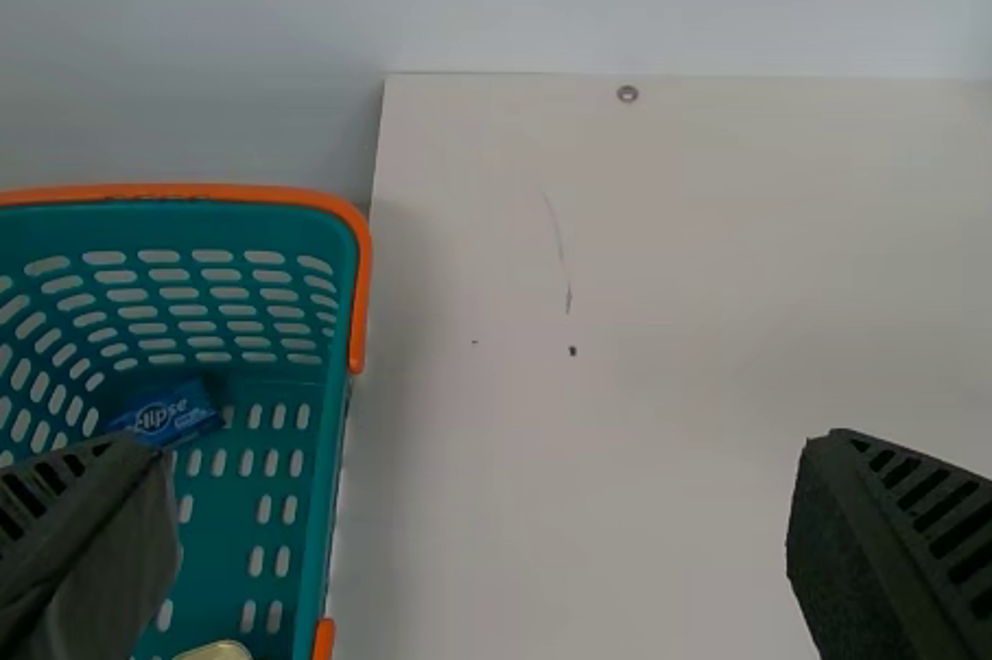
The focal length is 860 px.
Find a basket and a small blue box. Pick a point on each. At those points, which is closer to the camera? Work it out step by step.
Basket: pixel (14, 315), depth ≈ 53.1 cm
Small blue box: pixel (171, 416), depth ≈ 60.9 cm
Depths: 53.1 < 60.9
Answer: basket
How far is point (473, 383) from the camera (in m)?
0.493
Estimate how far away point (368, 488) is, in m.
0.462
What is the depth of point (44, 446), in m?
0.556
